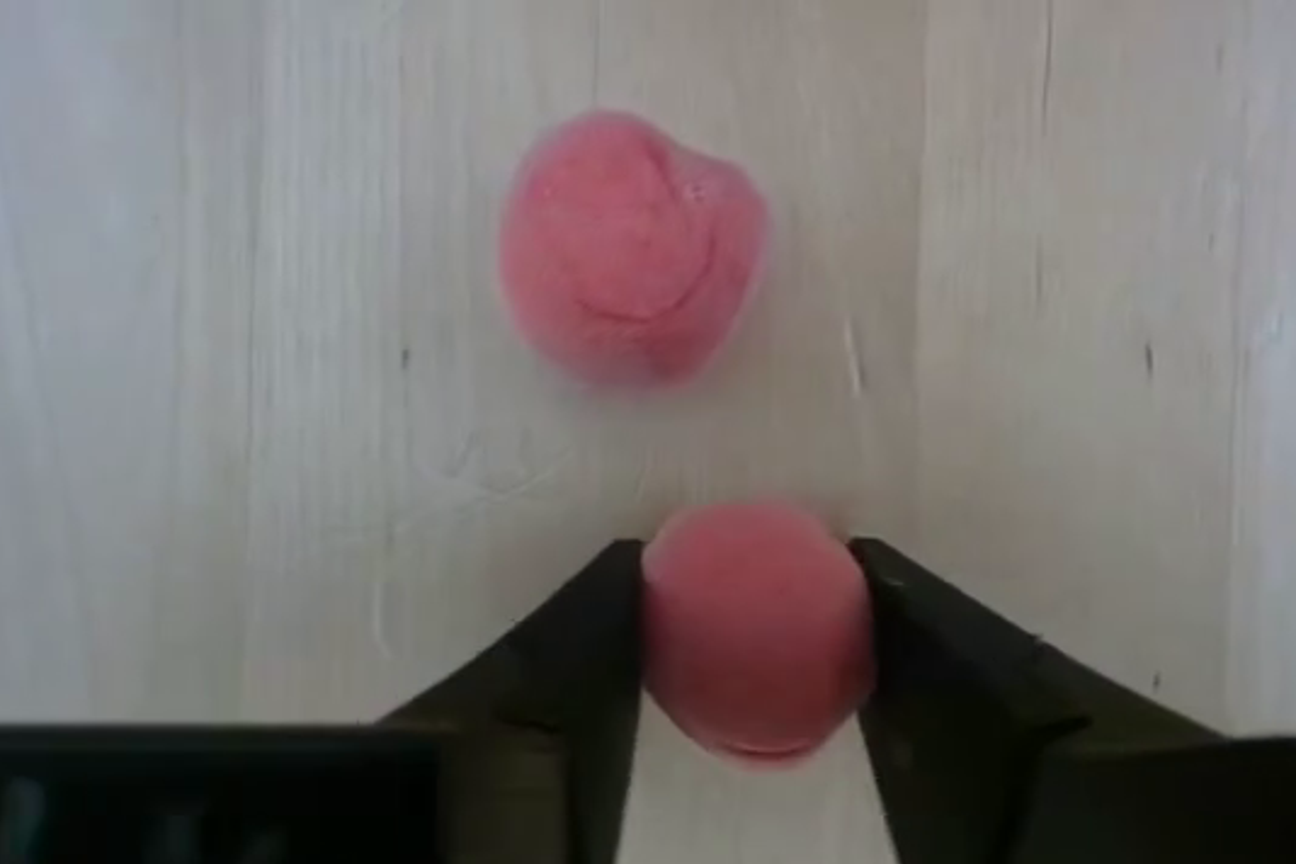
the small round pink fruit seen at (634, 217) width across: 3.0 centimetres.
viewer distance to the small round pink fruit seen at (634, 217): 8.3 centimetres.
